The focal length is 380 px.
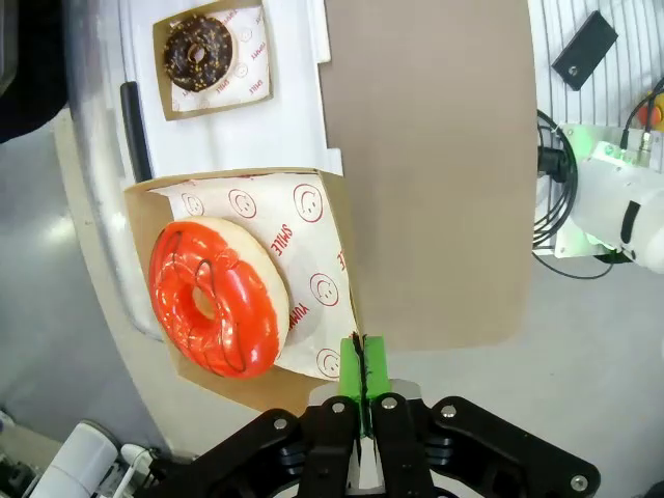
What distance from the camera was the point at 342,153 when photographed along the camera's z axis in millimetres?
441

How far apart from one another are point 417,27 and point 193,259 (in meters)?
0.372

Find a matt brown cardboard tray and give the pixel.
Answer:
(259, 392)

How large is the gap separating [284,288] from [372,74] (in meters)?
0.322

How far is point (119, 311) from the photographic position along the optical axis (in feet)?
5.703

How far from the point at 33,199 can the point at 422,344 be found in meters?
2.018

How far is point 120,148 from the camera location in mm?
277

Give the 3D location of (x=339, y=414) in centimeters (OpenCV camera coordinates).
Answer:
(0.3, 4.7, 10.4)

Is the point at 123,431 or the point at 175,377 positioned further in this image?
the point at 123,431

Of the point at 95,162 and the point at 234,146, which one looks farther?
the point at 234,146

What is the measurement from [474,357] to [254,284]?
58.55 inches

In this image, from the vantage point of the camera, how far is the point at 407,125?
420 mm

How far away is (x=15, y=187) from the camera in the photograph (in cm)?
151.1

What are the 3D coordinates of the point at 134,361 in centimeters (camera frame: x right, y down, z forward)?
(-111.5, 61.3, 187.6)

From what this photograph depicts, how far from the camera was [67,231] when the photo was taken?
1.583 m

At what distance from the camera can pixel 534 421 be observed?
5.180 feet

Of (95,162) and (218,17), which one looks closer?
(95,162)

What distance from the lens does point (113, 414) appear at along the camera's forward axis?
213.6 centimetres
